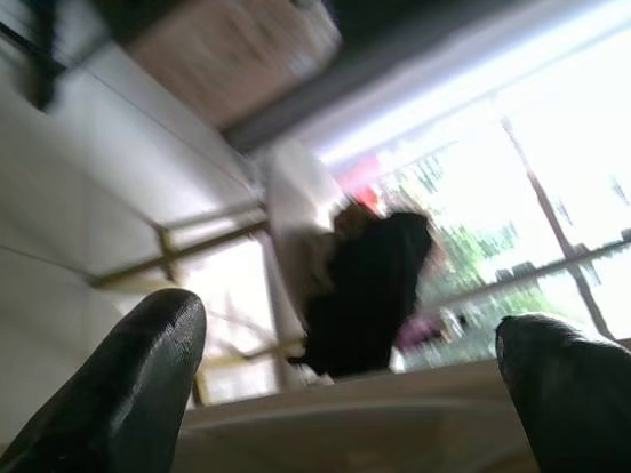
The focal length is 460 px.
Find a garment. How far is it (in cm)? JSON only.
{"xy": [354, 322], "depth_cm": 81.5}
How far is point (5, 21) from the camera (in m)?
0.91
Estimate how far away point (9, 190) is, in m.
0.83
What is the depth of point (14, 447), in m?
0.06
